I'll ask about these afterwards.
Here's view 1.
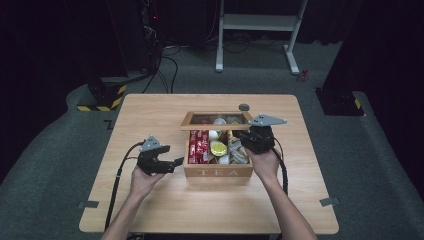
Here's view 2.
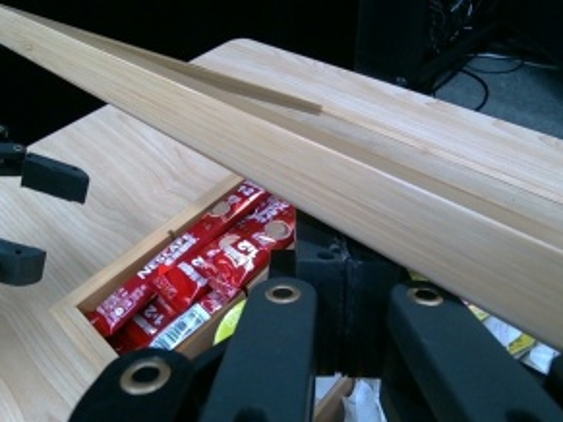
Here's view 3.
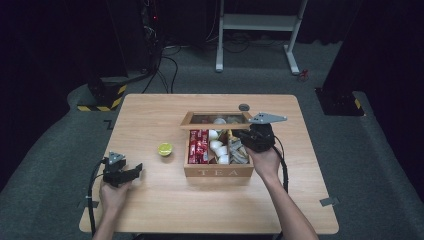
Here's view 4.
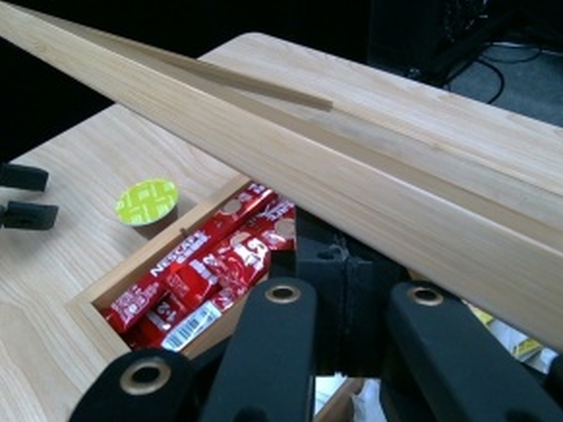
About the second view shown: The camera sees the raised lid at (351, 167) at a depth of 0.08 m.
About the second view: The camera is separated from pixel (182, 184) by 0.42 m.
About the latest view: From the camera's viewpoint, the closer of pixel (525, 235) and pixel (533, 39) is pixel (525, 235).
